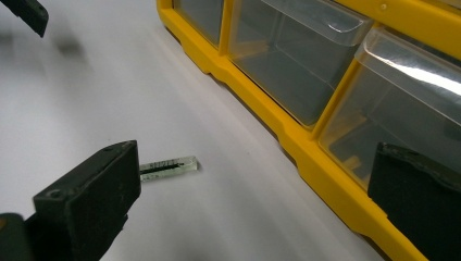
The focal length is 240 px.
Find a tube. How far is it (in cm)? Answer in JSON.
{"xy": [165, 166], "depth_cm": 15.8}
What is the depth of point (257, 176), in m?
0.169
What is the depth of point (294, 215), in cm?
15.2
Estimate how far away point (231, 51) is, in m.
0.219
